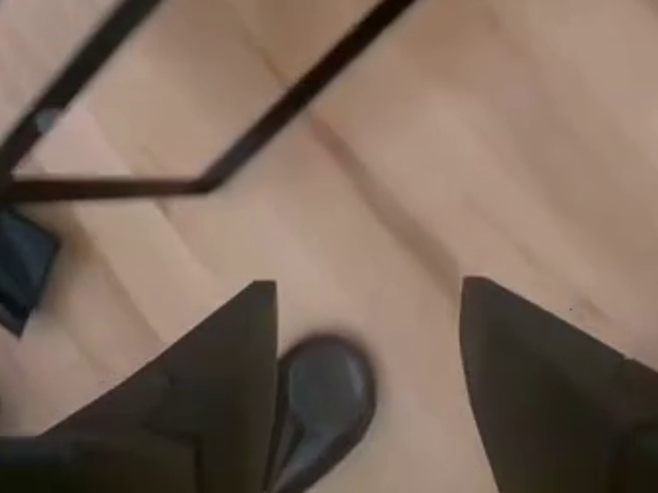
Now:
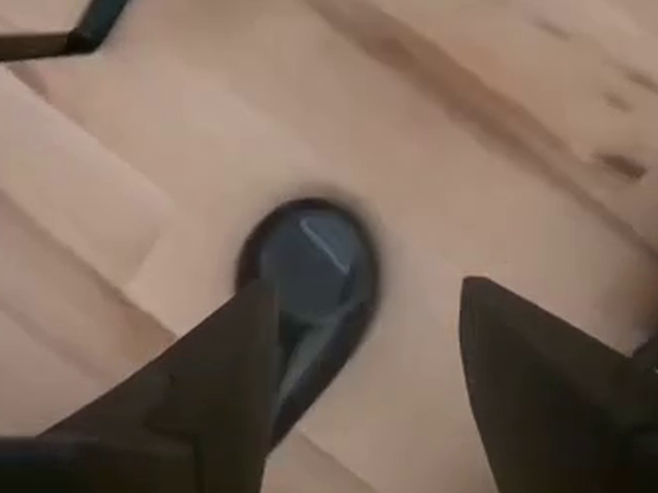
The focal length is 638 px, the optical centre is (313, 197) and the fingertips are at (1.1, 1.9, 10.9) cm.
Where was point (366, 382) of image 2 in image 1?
[350, 487]
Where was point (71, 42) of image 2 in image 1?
[196, 185]
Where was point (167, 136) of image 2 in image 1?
[243, 263]
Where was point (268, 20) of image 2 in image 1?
[331, 198]
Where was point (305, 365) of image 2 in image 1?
[301, 464]
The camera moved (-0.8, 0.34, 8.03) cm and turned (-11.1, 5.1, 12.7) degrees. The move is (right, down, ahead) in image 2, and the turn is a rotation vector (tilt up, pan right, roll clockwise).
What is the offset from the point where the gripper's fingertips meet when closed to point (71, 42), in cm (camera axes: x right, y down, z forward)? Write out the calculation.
Match in image 1: (196, 185)
Lens distortion: small
Without the rotation = (196, 185) rotated by (11.1, -5.1, -12.7) degrees = (120, 93)
Parallax in y = 93 − 42 = 51 px
Pixels from centre = 93 − 197 = -104 px
Depth = (focal length × move down − pixels from centre × move ahead) / parallax = (638 × 0.34 − (-104) × 8.03) / 51 = (216.92 − (-835.12)) / 51 = 1052.04 / 51 = 20.6 cm
Right of the camera = (x − centre x) × depth / focal length = (71 − 313) × 20.6 / 638 = -7.8 cm
Down from the camera = (y − centre y) × depth / focal length = (42 − 197) × 20.6 / 638 = -5.0 cm
Offset = (right, down, depth) − fingertips = (-7.8, -5.0, 20.6) − (1.1, 1.9, 10.9) = (-8.9, -6.9, 9.7) cm
Is that point where the fingertips would close? no
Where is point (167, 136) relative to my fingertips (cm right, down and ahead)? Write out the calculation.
Match in image 1: (243, 263)
Lens distortion: small
Without the rotation = (243, 263) rotated by (11.1, -5.1, -12.7) degrees = (188, 160)
Parallax in y = 160 − 136 = 24 px
Pixels from centre = 160 − 197 = -37 px
Depth = (focal length × move down − pixels from centre × move ahead) / parallax = (638 × 0.34 − (-37) × 8.03) / 24 = (216.92 − (-297.11)) / 24 = 514.03 / 24 = 21.4 cm
Right of the camera = (x − centre x) × depth / focal length = (167 − 313) × 21.4 / 638 = -4.9 cm
Down from the camera = (y − centre y) × depth / focal length = (136 − 197) × 21.4 / 638 = -2.0 cm
Offset = (right, down, depth) − fingertips = (-4.9, -2.0, 21.4) − (1.1, 1.9, 10.9) = (-6.0, -3.9, 10.5) cm
Is that point where the fingertips would close? no
